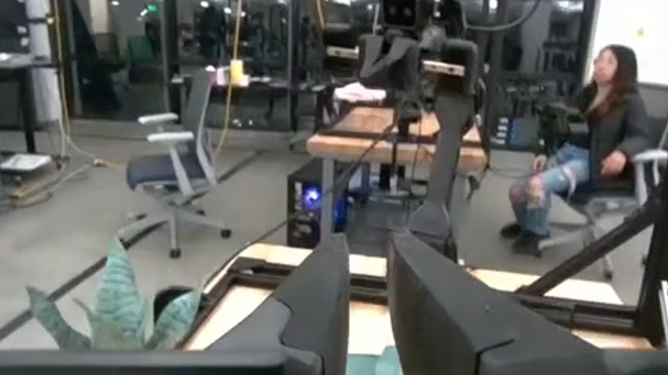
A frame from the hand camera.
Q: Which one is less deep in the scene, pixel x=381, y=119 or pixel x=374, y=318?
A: pixel x=374, y=318
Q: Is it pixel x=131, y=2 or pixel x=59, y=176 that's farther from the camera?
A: pixel x=131, y=2
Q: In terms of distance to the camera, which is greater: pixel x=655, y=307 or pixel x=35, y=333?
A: pixel x=35, y=333
